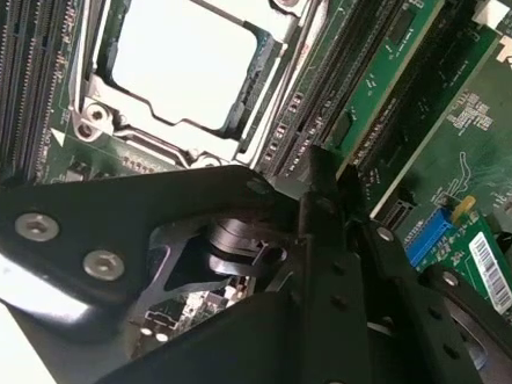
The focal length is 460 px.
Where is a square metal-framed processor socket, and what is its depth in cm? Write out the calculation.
Pixel: (202, 28)
Opposite edges: (81, 26), (304, 63)
Size in the image = √((304 - 81)² + (63 - 26)²) = 226 px
Physical size ≈ 7.8 cm
Depth = focal length · physical size / size in the image = 460 · 7.8 / 226 = 15.9 cm
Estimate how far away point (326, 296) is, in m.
0.086
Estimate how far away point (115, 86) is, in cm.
16.5
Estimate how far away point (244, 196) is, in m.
0.114
